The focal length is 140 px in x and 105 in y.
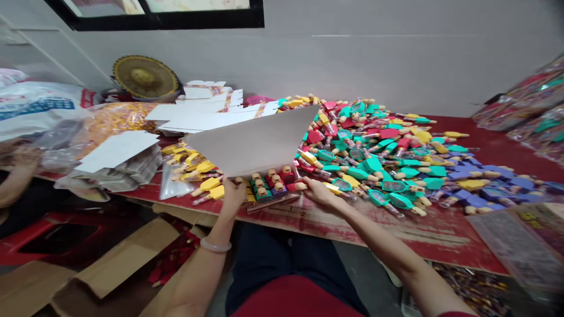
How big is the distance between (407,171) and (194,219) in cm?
102.3

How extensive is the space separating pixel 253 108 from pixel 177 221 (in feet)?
3.60

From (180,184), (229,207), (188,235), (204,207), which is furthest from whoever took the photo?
(188,235)

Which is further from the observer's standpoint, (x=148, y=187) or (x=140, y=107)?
(x=140, y=107)

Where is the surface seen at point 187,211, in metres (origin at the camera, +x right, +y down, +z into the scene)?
(-0.464, 0.361, 0.716)

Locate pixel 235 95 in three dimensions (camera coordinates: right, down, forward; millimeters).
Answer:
(-257, -514, 848)

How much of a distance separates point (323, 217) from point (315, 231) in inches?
2.55

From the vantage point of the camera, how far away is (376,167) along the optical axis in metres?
0.58

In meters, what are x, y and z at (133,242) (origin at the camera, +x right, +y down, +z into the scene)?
(-0.726, 0.558, 0.699)

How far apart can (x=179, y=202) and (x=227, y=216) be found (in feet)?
1.22

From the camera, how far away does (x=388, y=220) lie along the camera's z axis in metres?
0.49

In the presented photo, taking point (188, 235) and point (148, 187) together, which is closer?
point (148, 187)

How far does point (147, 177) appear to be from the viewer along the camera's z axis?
2.021 feet

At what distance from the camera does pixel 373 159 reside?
1.996ft

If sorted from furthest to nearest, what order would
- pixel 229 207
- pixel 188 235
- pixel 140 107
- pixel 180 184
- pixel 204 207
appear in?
pixel 188 235
pixel 140 107
pixel 180 184
pixel 204 207
pixel 229 207

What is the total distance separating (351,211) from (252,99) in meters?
1.13

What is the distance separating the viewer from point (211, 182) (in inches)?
22.85

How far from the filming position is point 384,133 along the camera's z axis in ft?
2.02

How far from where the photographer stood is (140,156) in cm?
58.1

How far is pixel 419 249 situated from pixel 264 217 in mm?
490

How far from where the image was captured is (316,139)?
2.109 feet

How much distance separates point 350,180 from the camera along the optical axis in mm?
588
